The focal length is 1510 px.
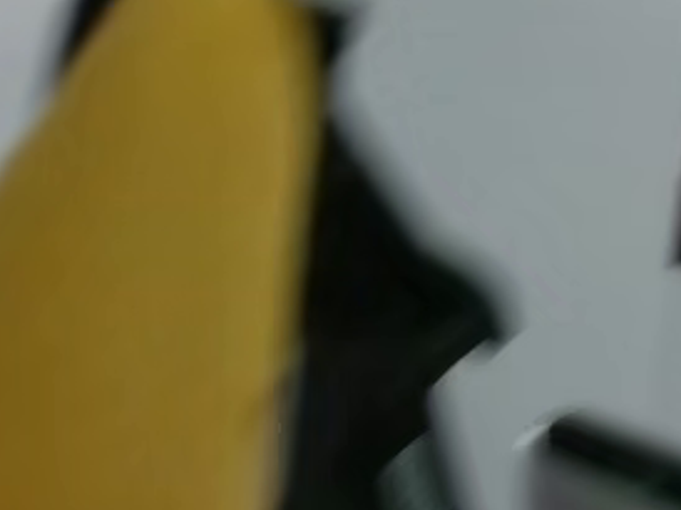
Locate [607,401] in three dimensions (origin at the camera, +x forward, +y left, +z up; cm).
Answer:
(94.5, -16.5, -9.1)

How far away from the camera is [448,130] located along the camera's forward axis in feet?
3.353

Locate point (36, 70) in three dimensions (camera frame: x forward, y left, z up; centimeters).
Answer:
(92.1, 18.6, 11.3)

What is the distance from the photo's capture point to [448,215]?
0.994m

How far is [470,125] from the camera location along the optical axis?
1024 mm

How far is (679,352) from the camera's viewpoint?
4.878ft

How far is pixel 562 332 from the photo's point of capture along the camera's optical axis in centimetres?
96.1

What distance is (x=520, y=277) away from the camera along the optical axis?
3.203 ft

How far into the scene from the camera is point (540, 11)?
106.8cm

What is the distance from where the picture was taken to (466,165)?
1.010 m

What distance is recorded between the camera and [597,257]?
3.237 ft
